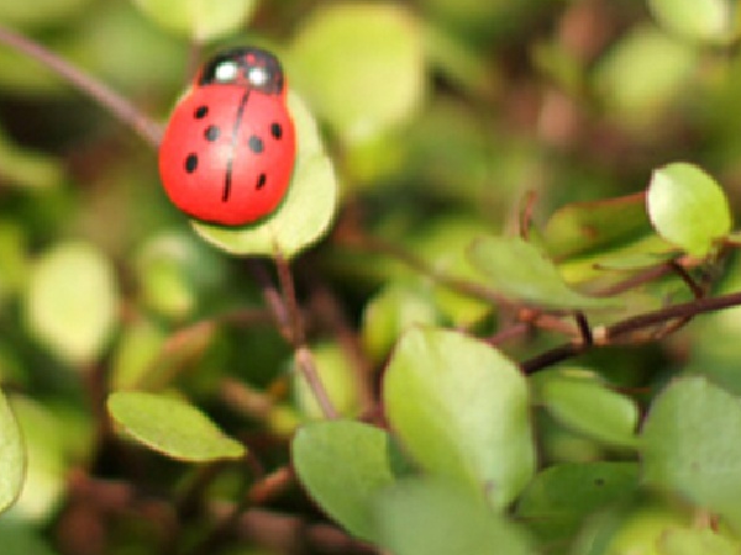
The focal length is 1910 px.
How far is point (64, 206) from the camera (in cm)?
17.9
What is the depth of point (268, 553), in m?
0.16
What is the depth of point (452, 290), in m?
0.15
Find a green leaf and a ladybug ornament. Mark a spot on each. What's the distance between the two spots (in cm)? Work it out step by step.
Green leaf: pixel (461, 411), depth ~ 12.3 cm
Ladybug ornament: pixel (230, 141), depth ~ 14.0 cm
Difference in the image plane ~ 2.3 cm
Depth difference = 14.0 - 12.3 = 1.7 cm
Distance = sqrt(difference in the image plane**2 + depth difference**2) = sqrt(2.3**2 + 1.7**2) = 2.9 cm
